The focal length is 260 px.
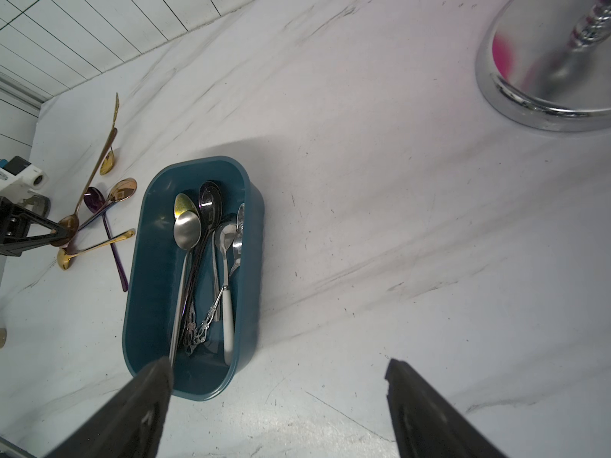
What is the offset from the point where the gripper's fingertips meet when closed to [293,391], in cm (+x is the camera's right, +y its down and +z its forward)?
(-0.5, 11.5, 18.6)

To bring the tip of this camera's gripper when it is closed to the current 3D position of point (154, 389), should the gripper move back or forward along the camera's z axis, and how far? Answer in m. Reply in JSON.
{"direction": "back", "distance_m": 0.020}

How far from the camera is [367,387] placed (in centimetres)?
26.0

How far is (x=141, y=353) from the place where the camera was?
293 mm

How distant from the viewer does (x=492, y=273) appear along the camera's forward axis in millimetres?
249

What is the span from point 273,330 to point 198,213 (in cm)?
17.8

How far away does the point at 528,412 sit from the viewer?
0.736 ft

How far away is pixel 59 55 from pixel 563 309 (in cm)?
89.6

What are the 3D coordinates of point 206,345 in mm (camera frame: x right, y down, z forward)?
(-130, 141, 320)

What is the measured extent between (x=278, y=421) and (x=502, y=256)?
0.27 metres

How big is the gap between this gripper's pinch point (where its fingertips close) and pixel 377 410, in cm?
20.9

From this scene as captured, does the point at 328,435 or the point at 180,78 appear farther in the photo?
the point at 180,78

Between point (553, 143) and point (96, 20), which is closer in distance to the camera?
point (553, 143)

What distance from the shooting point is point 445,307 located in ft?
0.84

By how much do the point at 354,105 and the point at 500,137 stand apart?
0.492 feet

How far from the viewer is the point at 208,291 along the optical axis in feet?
1.09

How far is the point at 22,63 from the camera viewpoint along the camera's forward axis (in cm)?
51.7

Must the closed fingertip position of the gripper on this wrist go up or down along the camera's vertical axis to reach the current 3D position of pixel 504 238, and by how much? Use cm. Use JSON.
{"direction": "up", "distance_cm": 4.2}

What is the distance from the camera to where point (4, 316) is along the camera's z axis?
1.583 feet

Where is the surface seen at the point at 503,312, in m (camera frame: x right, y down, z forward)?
(0.168, 0.067, 0.241)

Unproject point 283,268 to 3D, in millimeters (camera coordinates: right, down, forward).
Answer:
(-29, 45, 311)

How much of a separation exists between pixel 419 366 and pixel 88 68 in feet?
2.67

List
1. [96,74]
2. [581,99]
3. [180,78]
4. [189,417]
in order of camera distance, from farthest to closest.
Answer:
1. [96,74]
2. [180,78]
3. [189,417]
4. [581,99]

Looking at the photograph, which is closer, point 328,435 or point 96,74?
point 328,435

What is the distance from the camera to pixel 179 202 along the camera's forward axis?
341 mm

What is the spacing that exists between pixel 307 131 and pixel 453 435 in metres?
0.32

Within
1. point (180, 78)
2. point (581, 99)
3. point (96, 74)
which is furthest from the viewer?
point (96, 74)
